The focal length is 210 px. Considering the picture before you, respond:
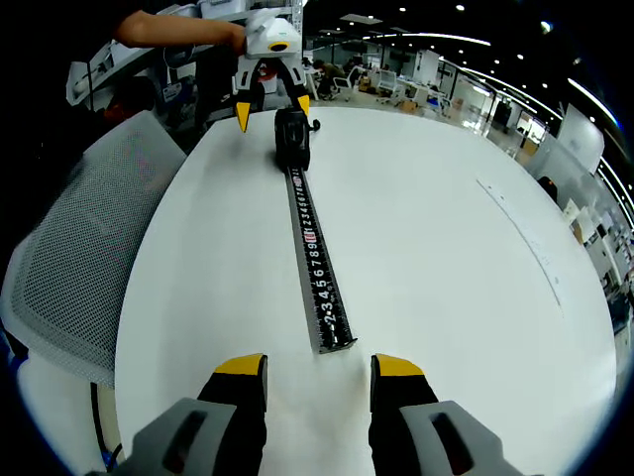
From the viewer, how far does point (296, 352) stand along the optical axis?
0.142 metres

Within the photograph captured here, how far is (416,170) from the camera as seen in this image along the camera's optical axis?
0.311 m

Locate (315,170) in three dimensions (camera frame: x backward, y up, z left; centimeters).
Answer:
(-28.7, 12.0, 0.6)

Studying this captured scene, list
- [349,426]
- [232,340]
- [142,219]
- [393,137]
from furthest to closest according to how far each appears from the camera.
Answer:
[393,137] > [142,219] > [232,340] > [349,426]

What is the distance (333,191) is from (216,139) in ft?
1.120

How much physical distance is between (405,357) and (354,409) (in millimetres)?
56

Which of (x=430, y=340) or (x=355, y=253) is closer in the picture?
(x=430, y=340)

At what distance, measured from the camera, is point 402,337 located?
0.150 metres

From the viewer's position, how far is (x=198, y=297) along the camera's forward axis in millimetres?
162

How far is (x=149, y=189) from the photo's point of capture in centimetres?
25.5

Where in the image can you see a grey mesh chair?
(80,249)

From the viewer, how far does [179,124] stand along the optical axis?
0.826m

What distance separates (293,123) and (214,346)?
0.881ft

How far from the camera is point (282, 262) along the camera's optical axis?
0.189 metres

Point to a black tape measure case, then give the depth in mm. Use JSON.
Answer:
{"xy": [294, 137], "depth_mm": 247}

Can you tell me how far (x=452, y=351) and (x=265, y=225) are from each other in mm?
219

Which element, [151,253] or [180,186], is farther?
[180,186]

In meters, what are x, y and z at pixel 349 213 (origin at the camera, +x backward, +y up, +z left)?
(-0.232, 0.045, -0.033)

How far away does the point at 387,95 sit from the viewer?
3.492m
